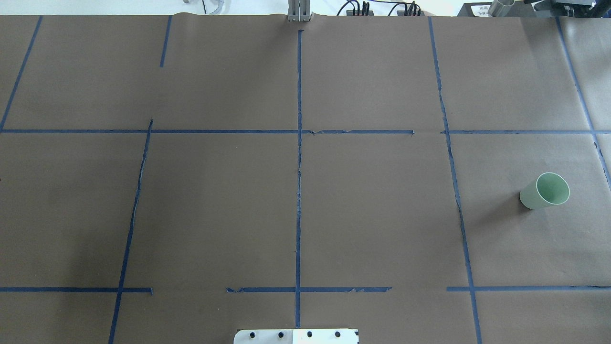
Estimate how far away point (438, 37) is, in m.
1.016
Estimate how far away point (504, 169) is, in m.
0.861
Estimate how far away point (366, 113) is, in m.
0.921
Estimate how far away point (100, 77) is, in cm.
94.9
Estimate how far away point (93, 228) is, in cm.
79.8
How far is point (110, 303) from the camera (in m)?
0.738
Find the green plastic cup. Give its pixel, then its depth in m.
(549, 189), 0.805 m
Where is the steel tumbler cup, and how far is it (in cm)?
(497, 9), 107.7 cm
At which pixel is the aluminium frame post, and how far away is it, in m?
(298, 10), 0.992 m
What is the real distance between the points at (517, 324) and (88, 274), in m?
0.969
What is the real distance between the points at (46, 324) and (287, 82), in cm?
80.7
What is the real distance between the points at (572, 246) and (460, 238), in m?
0.267
